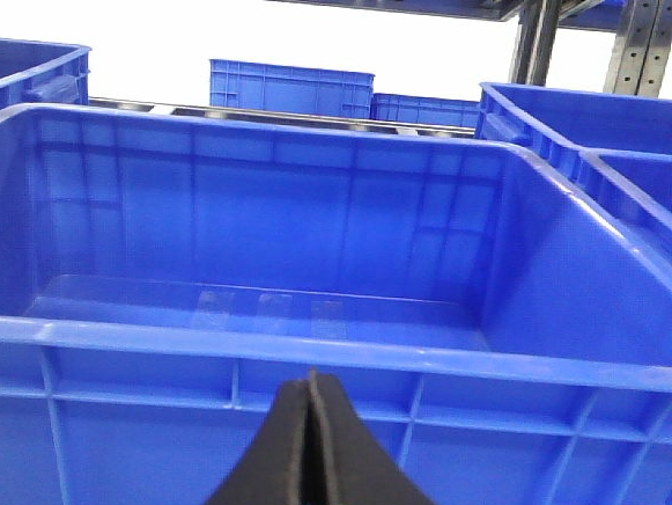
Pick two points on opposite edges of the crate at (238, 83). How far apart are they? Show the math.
True span: about 43.1 cm
Edge pixels: (211, 82), (370, 96)
Apparent span = sqrt((370 - 211)^2 + (96 - 82)^2) = 160 px
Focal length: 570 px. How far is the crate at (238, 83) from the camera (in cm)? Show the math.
Distance = focal length * true span / apparent span = 570 * 43.1 / 160 = 153.5 cm
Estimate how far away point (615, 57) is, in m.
1.318
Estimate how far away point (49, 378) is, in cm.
20.8
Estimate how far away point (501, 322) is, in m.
0.476
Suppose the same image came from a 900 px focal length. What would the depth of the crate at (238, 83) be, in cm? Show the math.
Distance = focal length * true span / apparent span = 900 * 43.1 / 160 = 242.4 cm
